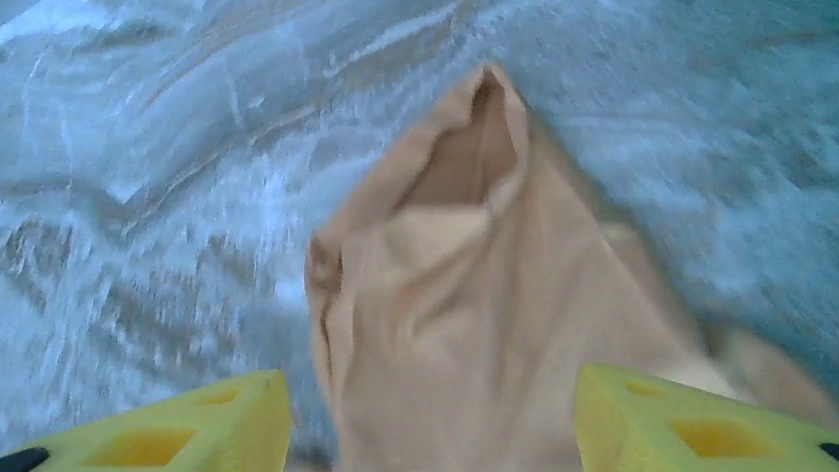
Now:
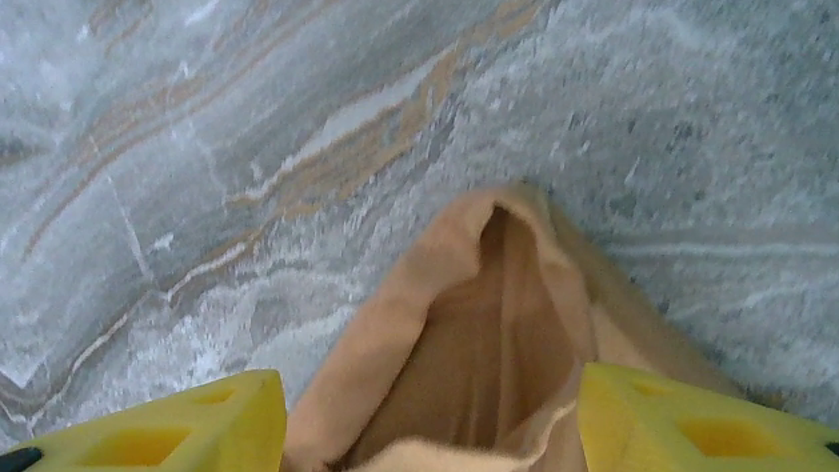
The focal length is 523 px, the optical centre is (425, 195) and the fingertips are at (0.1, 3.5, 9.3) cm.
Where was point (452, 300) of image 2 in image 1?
[451, 148]
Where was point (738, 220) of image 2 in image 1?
[621, 108]
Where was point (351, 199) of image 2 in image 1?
[394, 81]
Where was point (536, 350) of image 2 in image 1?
[498, 162]
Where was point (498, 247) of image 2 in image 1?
[482, 111]
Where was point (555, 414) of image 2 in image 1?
[504, 185]
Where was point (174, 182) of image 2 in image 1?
[271, 62]
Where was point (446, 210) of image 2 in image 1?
[453, 87]
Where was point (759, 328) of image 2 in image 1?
[627, 170]
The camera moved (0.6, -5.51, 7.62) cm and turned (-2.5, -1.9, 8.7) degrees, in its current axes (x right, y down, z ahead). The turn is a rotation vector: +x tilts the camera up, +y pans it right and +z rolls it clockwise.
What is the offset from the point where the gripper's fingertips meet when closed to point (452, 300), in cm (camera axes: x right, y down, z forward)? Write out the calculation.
Same point in image 1: (451, 148)
Lens distortion: small
Corrected for the turn = (451, 148) rotated by (2.5, 1.9, -8.7) degrees = (459, 120)
Disparity in y = 120 - 300 = -180 px
Pixels from centre = 120 - 195 = -75 px
Depth = (focal length * move down - pixels from centre * move ahead) / disparity = (523 * (-5.51) - (-75) * 7.62) / (-180) = (-2881.73 - (-571.5)) / (-180) = -2310.23 / (-180) = 12.8 cm
Right of the camera = (x - centre x) * depth / focal length = (452 - 425) * 12.8 / 523 = 0.7 cm
Down from the camera = (y - centre y) * depth / focal length = (300 - 195) * 12.8 / 523 = 2.6 cm
Offset = (right, down, depth) - fingertips = (0.7, 2.6, 12.8) - (0.1, 3.5, 9.3) = (0.6, -0.9, 3.5) cm
Between the fingers? no
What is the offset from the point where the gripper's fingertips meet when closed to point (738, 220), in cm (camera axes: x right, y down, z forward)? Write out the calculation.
Same point in image 1: (621, 108)
Lens distortion: small
Corrected for the turn = (621, 108) rotated by (2.5, 1.9, -8.7) degrees = (625, 52)
Disparity in y = 52 - 220 = -168 px
Pixels from centre = 52 - 195 = -143 px
Depth = (focal length * move down - pixels from centre * move ahead) / disparity = (523 * (-5.51) - (-143) * 7.62) / (-168) = (-2881.73 - (-1089.66)) / (-168) = -1792.07 / (-168) = 10.7 cm
Right of the camera = (x - centre x) * depth / focal length = (738 - 425) * 10.7 / 523 = 6.4 cm
Down from the camera = (y - centre y) * depth / focal length = (220 - 195) * 10.7 / 523 = 0.5 cm
Offset = (right, down, depth) - fingertips = (6.4, 0.5, 10.7) - (0.1, 3.5, 9.3) = (6.3, -3.0, 1.4) cm
Between the fingers? no
